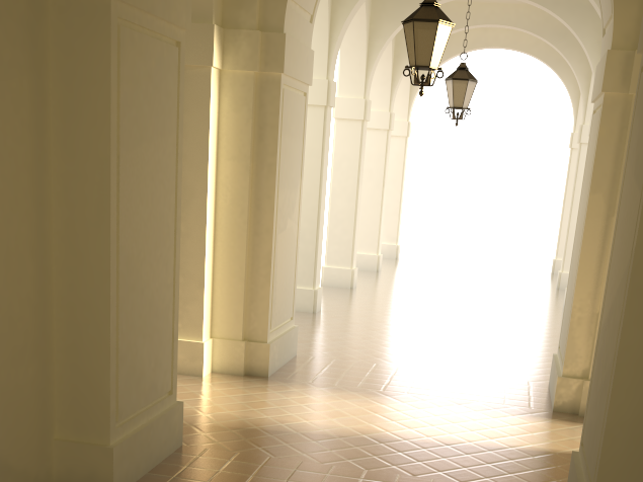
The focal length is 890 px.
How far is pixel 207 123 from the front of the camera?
34.8 ft

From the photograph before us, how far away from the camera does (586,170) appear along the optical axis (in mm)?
11033

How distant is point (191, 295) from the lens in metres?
10.8

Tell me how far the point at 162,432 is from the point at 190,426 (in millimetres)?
1126

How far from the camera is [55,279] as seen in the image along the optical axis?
21.8ft

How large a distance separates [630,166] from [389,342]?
24.9ft

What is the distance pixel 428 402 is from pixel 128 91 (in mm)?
5330

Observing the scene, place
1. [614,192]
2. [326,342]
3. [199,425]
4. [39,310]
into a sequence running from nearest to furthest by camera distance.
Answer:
[39,310], [199,425], [614,192], [326,342]

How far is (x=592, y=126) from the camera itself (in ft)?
36.4

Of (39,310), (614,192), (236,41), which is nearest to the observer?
(39,310)

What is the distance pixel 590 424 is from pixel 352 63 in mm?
13921

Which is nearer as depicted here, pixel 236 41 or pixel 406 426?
pixel 406 426

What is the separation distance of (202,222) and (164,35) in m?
3.59

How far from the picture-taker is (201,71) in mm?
10583

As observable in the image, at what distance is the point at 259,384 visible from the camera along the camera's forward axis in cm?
1063

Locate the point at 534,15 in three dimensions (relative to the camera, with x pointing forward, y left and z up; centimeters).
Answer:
(2260, -507, 523)

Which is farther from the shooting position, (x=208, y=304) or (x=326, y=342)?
(x=326, y=342)

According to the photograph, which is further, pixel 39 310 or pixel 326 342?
pixel 326 342

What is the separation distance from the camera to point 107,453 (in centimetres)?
661

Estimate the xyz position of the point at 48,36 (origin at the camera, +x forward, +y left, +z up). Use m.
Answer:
(6.50, 1.86, 1.35)

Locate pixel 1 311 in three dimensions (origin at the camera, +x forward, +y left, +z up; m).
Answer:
(5.98, 2.14, -0.47)

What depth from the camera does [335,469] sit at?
770cm

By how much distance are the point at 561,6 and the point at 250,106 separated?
10.2 m
